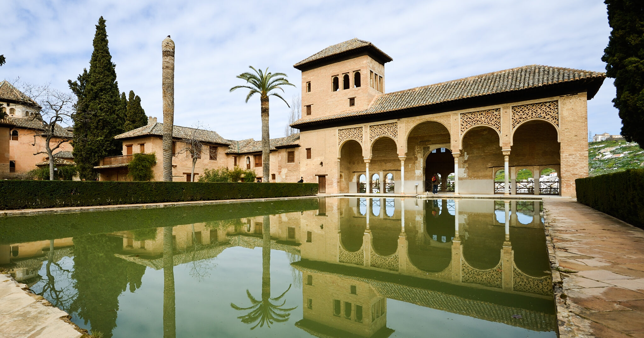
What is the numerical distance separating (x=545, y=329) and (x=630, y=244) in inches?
139

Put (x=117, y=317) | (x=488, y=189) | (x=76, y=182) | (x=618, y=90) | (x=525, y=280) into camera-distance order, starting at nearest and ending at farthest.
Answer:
1. (x=117, y=317)
2. (x=525, y=280)
3. (x=76, y=182)
4. (x=618, y=90)
5. (x=488, y=189)

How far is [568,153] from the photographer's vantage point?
17344mm

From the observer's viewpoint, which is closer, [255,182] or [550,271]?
[550,271]

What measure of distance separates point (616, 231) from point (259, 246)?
253 inches

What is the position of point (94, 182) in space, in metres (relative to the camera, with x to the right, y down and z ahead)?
(-9.73, 0.56, 13.87)

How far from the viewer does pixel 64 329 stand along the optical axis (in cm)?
228

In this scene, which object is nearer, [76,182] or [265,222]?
[265,222]

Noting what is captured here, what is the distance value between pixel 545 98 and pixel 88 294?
2145 cm

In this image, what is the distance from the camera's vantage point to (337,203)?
1647cm

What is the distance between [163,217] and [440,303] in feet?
31.9

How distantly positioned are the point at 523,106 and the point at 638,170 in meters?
14.1

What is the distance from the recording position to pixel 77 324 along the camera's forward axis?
259cm

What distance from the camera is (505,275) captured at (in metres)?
3.79

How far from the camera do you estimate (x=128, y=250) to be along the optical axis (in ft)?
17.7

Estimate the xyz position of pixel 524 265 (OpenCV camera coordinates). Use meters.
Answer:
(2.59, 1.24, 4.14)

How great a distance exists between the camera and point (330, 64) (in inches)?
1065

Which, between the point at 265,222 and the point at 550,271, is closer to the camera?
the point at 550,271

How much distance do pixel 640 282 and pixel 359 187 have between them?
87.0 feet

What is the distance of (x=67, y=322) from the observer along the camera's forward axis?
2.40 meters

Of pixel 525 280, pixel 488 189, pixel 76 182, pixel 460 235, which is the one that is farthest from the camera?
pixel 488 189

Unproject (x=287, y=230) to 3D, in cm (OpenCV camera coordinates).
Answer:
(-80, 144, 755)

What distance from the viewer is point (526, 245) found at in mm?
5414
